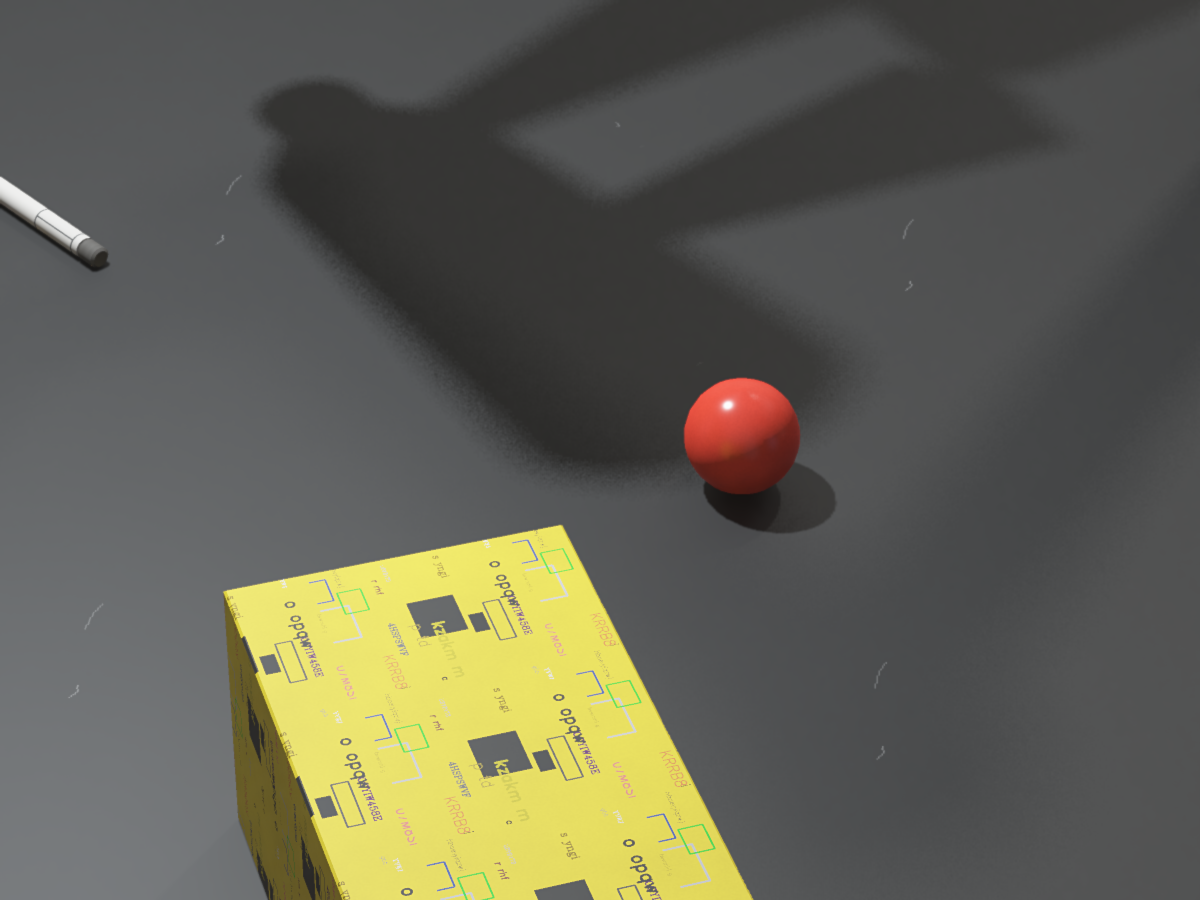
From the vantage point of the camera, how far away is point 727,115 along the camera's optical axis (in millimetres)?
1586

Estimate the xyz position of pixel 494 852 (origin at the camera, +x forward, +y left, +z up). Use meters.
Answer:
(1.083, 0.031, -0.117)

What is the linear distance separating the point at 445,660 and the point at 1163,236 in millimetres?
485

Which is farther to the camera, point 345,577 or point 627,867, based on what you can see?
point 345,577

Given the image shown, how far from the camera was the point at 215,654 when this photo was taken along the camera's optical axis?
4.276 ft

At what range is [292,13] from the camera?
1.649 meters

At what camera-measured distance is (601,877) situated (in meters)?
1.075

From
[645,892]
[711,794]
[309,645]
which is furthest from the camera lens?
[711,794]

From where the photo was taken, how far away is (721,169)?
5.095 feet

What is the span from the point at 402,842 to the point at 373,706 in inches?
2.39

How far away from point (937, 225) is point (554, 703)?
44.9cm

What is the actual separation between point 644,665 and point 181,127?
39.6 cm

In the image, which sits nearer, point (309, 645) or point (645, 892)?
point (645, 892)

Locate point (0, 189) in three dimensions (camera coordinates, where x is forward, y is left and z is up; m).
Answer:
(1.520, 0.245, 0.107)

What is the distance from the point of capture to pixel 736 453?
4.434 ft

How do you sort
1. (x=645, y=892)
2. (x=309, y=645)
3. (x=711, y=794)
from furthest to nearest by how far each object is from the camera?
(x=711, y=794) → (x=309, y=645) → (x=645, y=892)

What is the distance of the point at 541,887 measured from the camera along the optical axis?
1072 millimetres

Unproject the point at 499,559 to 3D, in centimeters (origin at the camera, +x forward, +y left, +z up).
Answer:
(119.0, 3.2, -3.5)

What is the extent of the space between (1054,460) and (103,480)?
35.6 cm

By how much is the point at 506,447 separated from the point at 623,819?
327 millimetres

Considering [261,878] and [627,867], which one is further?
[261,878]

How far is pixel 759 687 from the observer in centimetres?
129.3

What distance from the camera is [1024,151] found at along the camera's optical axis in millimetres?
1567
